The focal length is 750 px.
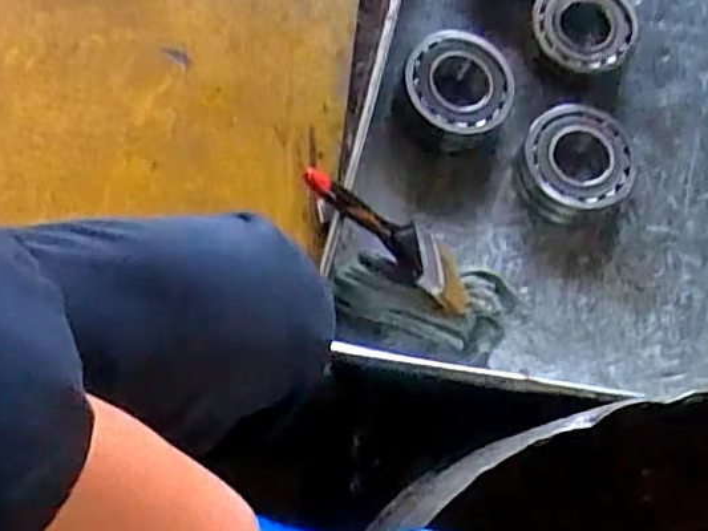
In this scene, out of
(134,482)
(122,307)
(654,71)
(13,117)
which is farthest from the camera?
(13,117)

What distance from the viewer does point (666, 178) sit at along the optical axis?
775 millimetres

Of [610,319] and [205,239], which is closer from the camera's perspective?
[205,239]

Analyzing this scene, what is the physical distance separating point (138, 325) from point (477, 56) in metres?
0.525

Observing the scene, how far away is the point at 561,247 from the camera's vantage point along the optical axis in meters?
0.750

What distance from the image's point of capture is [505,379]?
59.8 centimetres

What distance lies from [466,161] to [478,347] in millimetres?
213

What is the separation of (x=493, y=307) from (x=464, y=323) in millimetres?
37

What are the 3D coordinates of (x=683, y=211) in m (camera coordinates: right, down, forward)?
(0.343, -0.056, 0.766)

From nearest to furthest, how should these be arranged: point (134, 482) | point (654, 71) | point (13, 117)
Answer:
point (134, 482), point (654, 71), point (13, 117)

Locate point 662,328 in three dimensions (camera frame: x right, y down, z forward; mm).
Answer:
(301, 62, 719)

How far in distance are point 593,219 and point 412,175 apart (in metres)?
0.195

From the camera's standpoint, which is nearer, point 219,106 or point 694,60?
point 694,60

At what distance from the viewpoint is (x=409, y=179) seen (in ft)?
2.650

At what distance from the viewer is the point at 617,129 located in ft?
2.461

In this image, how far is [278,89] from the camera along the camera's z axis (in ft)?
2.948

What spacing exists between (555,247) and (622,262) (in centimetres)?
6.8

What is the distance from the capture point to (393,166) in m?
0.817

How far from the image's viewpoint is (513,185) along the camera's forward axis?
768 millimetres

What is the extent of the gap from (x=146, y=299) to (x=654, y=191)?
0.598 metres

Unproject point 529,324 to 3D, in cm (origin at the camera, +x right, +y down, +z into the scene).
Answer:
(16.9, 5.7, 71.4)

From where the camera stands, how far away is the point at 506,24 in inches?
31.11

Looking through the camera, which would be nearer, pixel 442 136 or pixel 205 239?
pixel 205 239
